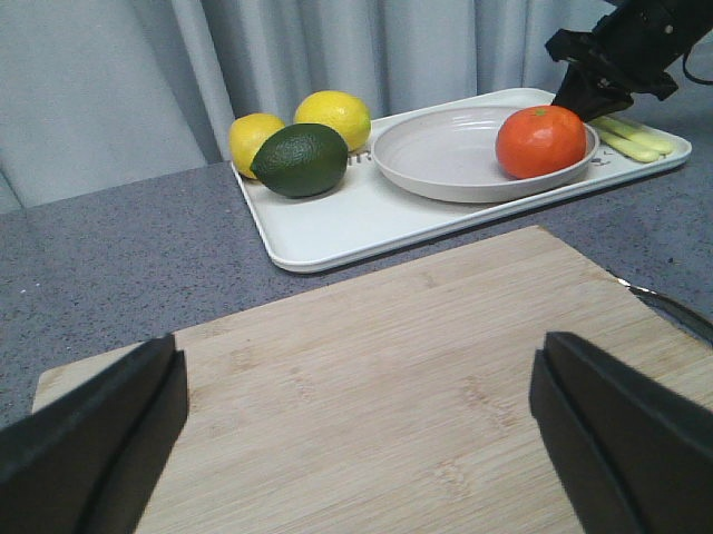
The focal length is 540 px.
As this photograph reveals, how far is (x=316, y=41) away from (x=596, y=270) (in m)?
0.445

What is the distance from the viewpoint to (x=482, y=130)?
58.3 centimetres

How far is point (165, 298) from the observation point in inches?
15.45

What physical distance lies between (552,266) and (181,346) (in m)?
0.228

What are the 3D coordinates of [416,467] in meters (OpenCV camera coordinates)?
(0.025, 0.094, 0.230)

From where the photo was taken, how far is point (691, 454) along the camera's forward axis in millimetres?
65

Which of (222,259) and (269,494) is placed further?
(222,259)

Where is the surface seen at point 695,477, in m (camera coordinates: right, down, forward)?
(0.040, 0.028, 0.065)

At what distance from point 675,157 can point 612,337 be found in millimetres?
252

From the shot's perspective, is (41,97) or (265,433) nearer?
(265,433)

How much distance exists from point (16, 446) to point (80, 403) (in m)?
0.011

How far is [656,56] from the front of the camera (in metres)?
0.447

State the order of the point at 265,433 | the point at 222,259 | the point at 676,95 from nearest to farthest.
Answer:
1. the point at 265,433
2. the point at 222,259
3. the point at 676,95

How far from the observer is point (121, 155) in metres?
0.584

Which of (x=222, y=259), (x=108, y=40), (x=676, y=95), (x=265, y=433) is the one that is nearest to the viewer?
(x=265, y=433)

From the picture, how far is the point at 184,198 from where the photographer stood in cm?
54.3

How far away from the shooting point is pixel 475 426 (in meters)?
0.244

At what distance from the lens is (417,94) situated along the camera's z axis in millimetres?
695

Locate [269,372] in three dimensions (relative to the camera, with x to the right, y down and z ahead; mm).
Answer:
(-47, 69, 290)

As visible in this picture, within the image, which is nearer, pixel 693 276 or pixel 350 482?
pixel 350 482

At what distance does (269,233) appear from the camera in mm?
452

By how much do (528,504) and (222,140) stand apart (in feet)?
1.681

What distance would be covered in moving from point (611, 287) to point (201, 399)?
235 millimetres
